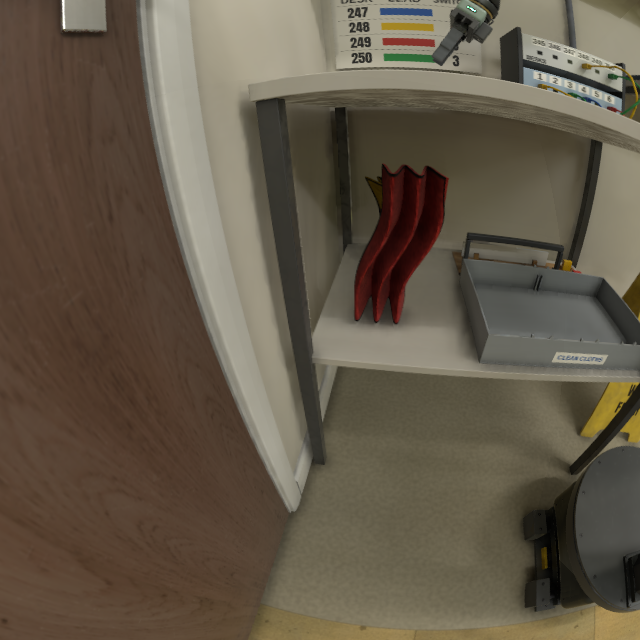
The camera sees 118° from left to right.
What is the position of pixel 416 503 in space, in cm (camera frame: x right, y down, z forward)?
(25.4, 48.3, 69.5)

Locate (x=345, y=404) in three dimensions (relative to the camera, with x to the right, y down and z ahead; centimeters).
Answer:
(8.4, 27.7, 99.3)

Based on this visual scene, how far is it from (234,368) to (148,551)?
0.244 m

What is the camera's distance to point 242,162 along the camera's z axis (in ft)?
1.188

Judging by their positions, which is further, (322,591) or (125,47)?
(322,591)

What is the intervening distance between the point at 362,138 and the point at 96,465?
0.963 meters

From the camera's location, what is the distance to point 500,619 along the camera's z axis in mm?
390

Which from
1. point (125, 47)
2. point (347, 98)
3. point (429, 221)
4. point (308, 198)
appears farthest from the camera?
point (308, 198)

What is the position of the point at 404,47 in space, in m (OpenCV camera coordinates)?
(0.235, -0.759, 0.610)

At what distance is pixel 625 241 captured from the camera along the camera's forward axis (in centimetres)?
72.3

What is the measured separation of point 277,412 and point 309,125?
62.4cm

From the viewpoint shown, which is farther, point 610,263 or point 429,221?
point 610,263

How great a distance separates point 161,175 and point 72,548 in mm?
319

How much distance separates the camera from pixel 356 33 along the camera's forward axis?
611 millimetres

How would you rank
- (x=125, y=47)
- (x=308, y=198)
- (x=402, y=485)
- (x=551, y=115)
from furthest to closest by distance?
1. (x=402, y=485)
2. (x=308, y=198)
3. (x=551, y=115)
4. (x=125, y=47)

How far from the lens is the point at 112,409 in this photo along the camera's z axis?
0.654 feet

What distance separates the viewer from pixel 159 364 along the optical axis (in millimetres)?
257

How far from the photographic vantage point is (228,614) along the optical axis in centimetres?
35.6

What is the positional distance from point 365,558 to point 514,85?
918 mm

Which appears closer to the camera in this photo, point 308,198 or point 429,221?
point 429,221

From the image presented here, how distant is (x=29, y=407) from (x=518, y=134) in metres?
1.120

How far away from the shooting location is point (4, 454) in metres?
0.102

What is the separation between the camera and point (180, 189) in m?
0.246
